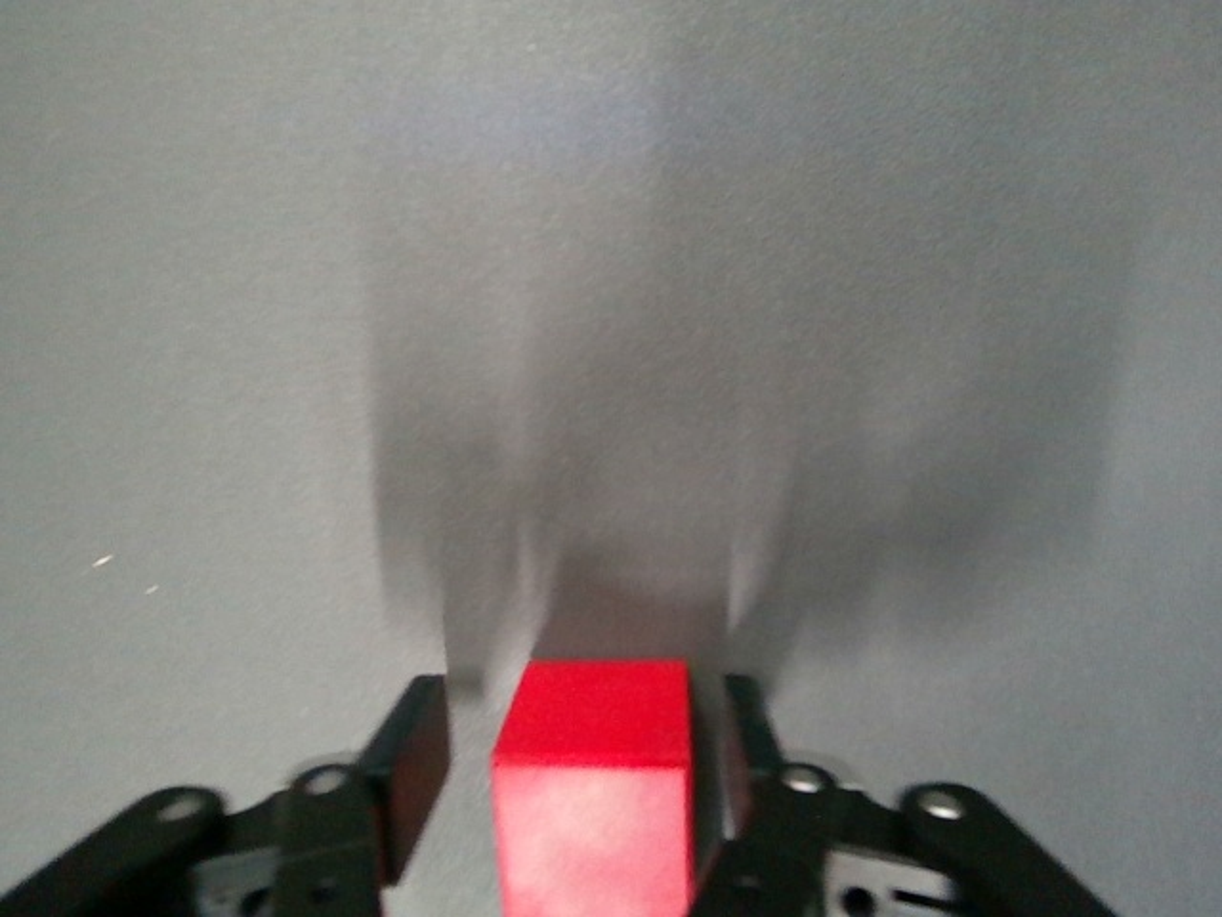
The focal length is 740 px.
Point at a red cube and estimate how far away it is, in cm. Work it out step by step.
Position in the image: (592, 755)
Endpoints: (493, 789), (692, 789)
Size in the image = 692 - 493 = 199 px
Actual size ~ 3.3 cm
Depth = focal length * actual size / size in the image = 740 * 3.3 / 199 = 12.3 cm
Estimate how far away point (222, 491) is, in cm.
16.1
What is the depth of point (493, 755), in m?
0.122
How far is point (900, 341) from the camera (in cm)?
14.4
